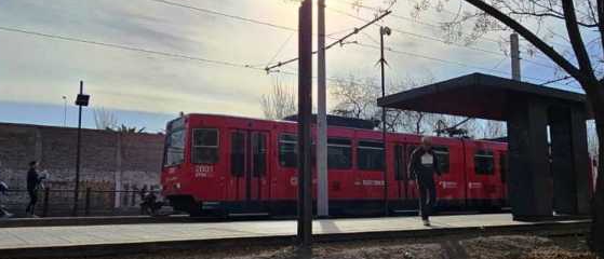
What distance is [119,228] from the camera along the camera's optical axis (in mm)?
11263

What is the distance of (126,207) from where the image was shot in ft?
112

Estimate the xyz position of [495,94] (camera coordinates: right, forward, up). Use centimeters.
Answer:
(469, 1479, 85)

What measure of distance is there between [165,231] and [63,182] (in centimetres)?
2525

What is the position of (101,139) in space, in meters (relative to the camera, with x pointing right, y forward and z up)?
(-10.85, 34.84, -0.53)

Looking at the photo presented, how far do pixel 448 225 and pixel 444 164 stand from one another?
33.9ft

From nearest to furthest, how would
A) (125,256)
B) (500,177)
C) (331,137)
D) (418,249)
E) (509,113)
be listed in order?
(125,256), (418,249), (509,113), (331,137), (500,177)

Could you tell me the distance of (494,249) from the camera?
972cm

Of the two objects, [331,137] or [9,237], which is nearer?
[9,237]

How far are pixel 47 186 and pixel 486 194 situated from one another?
21590mm

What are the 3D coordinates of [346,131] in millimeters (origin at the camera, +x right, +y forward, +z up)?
(1413, 19558, -46)

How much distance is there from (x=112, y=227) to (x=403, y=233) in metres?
5.37

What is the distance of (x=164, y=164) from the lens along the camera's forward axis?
18343 millimetres

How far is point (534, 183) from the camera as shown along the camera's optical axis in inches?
573

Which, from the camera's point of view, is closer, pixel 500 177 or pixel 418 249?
pixel 418 249

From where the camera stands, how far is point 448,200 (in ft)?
72.1

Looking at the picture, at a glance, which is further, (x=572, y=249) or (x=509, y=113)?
(x=509, y=113)

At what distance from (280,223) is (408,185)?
976 centimetres

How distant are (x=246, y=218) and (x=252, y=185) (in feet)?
3.71

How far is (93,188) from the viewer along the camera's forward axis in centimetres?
3397

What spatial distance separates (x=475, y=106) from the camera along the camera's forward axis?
16.5m

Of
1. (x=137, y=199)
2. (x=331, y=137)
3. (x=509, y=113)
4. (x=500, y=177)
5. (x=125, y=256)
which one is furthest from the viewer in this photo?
(x=137, y=199)

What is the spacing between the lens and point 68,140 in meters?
33.6
